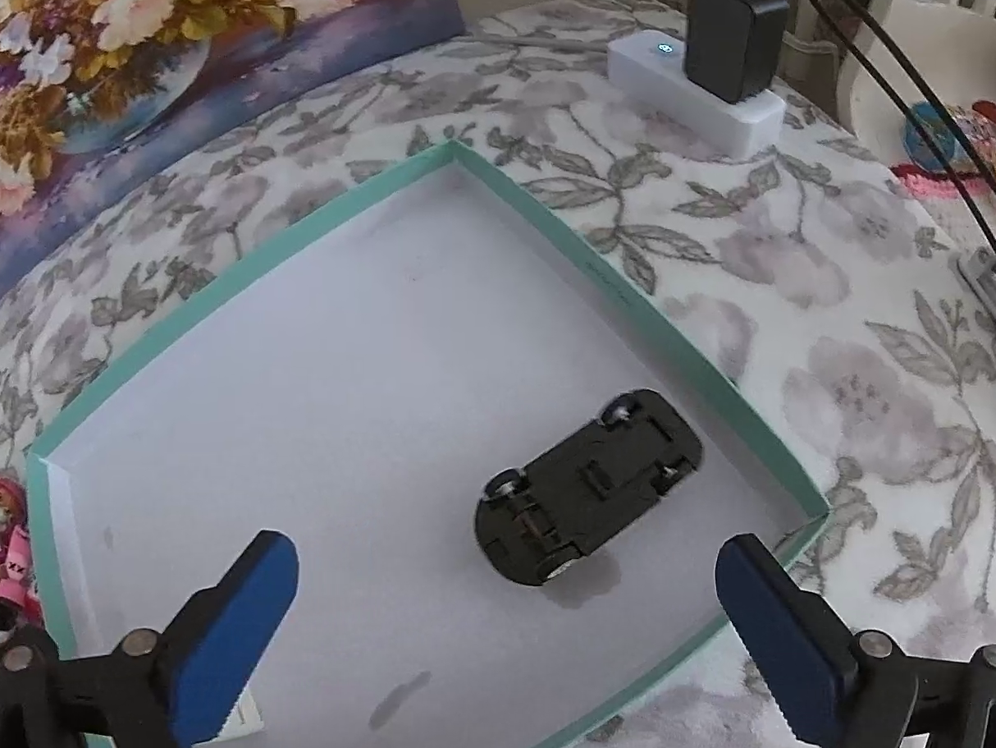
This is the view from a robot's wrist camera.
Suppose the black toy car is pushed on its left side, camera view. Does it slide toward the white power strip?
yes
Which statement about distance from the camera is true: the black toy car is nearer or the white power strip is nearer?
the black toy car is nearer
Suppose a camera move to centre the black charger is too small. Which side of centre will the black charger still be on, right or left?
right
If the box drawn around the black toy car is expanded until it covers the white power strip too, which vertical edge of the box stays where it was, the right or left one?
left
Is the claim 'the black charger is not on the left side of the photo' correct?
yes
